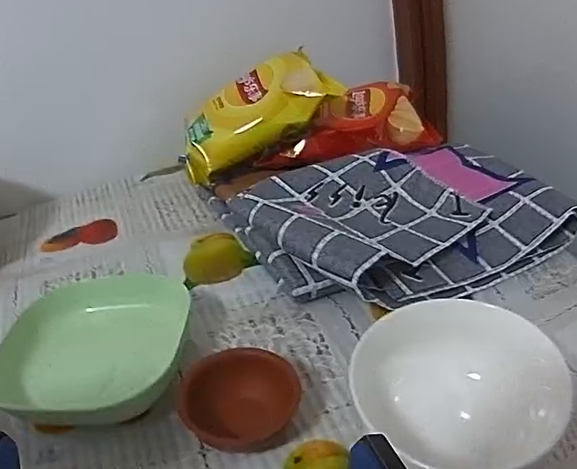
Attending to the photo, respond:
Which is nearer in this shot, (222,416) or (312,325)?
(222,416)

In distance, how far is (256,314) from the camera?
386 millimetres

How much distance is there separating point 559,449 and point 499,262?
162 mm

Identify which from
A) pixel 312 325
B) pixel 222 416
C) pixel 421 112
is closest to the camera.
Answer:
pixel 222 416

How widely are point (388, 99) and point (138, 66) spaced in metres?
0.29

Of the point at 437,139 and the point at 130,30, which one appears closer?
the point at 437,139

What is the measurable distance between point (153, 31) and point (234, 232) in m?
0.29

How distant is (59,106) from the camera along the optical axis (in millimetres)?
568

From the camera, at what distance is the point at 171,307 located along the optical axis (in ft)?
1.27

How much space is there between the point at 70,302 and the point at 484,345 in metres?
0.31

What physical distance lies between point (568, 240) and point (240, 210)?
0.29 m

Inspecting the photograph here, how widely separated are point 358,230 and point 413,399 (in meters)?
0.15

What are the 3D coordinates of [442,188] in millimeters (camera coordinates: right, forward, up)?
(138, 453, 43)

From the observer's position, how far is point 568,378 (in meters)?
0.24

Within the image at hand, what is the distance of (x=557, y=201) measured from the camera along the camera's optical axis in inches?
16.05

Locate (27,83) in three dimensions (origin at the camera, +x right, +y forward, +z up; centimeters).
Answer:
(-29.5, 54.0, 18.7)

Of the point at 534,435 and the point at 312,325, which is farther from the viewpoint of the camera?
the point at 312,325

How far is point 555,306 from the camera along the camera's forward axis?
0.37 m

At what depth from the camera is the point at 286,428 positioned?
0.974 feet

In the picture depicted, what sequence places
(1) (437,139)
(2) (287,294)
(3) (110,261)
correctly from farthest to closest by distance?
1. (1) (437,139)
2. (3) (110,261)
3. (2) (287,294)

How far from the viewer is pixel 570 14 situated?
466 millimetres

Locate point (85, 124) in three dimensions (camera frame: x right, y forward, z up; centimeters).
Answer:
(-24.0, 59.2, 13.9)

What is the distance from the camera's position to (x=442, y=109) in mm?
734
